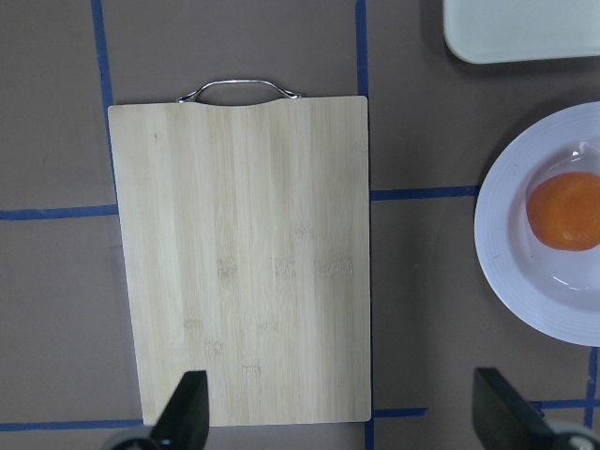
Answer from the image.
Input: Is the orange rightward of where the gripper currently is? (yes/no)
Output: yes
Input: How should I move, left or right, to get my gripper in line with the white round plate at x=547, y=285?
Output: right
Input: After going 33 cm forward, am I still short of the orange? (yes/no)
Output: no
